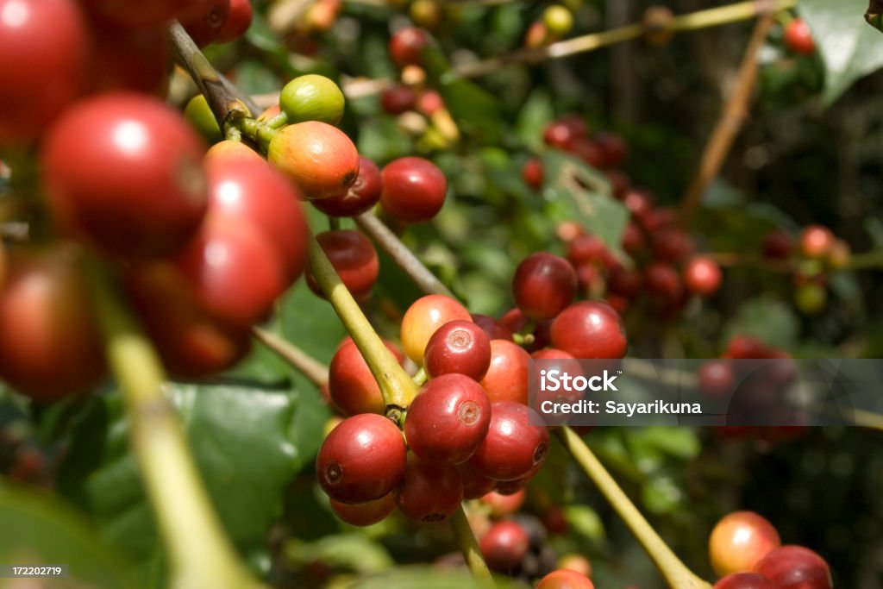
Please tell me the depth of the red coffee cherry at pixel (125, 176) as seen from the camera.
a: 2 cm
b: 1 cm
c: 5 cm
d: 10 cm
d
